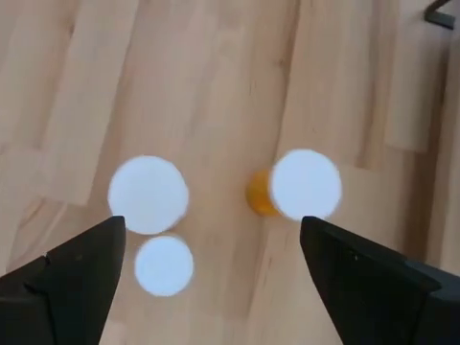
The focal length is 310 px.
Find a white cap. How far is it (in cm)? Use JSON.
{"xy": [148, 188], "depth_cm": 18.3}
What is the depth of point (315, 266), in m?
0.096
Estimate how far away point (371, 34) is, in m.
0.285
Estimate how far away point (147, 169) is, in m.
0.184
